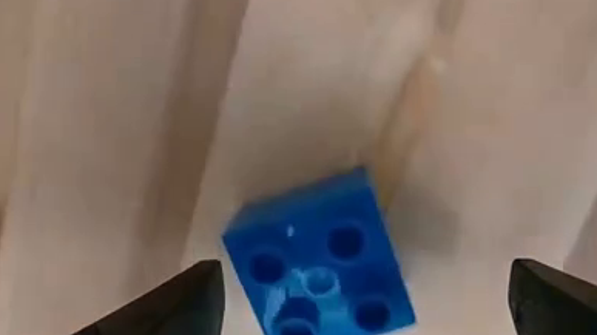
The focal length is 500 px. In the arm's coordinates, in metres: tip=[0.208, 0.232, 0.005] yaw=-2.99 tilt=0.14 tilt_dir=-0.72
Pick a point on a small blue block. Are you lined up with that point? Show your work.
Small blue block: pixel (320, 263)
Spot straight below the gripper: (375, 279)
Error right in the picture ≈ -0.011 m
Error up in the picture ≈ 0.007 m
Picture right, in the arm's axes = (cos(yaw), sin(yaw)) = (cos(-2.99), sin(-2.99)) = (-0.989, -0.151)
Picture up, in the arm's axes = (-sin(yaw), cos(yaw)) = (0.151, -0.989)
Move = error right × picture right + error up × picture up = -0.011 × (-0.989, -0.151) + 0.007 × (0.151, -0.989) = (0.012, -0.005) m
Goal = tip + move = (0.208, 0.232) + (0.012, -0.005) = (0.220, 0.227) m
Length of the move = √(0.012² + (-0.005)²) = 0.013 m
Lined up (within 0.02 m)? 0.013 < 0.02, so yes
